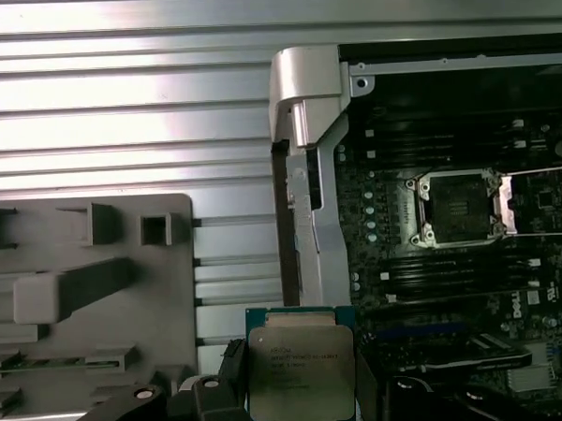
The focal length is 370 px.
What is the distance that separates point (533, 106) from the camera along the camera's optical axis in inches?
14.07

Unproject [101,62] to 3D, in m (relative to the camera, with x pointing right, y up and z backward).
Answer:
(-0.183, 0.151, -0.374)

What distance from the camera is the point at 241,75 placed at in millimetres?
380

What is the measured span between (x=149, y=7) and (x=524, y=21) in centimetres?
40.0

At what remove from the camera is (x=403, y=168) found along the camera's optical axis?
1.204 ft

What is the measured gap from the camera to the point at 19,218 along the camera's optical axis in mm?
359

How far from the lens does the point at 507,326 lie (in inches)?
14.38

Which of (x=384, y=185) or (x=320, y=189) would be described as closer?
(x=320, y=189)

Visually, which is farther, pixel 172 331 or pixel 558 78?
pixel 172 331

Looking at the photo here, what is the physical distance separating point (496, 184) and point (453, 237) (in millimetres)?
67

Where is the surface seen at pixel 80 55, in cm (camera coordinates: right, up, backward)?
(-20.5, 15.8, -37.3)

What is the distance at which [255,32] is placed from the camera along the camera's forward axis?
1.256 feet

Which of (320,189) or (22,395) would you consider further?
(22,395)

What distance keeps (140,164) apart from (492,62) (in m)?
0.312

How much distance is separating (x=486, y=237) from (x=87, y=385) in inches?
16.43

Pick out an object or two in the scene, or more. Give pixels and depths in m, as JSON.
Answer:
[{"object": "cpu", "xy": [299, 371], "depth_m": 0.150}, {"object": "case wall", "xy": [303, 167], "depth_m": 0.226}, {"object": "motherboard socket", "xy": [458, 206], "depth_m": 0.367}, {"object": "grey plastic tray", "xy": [75, 290], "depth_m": 0.249}]

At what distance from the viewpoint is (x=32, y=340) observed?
34.3 centimetres

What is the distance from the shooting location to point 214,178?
0.376 metres
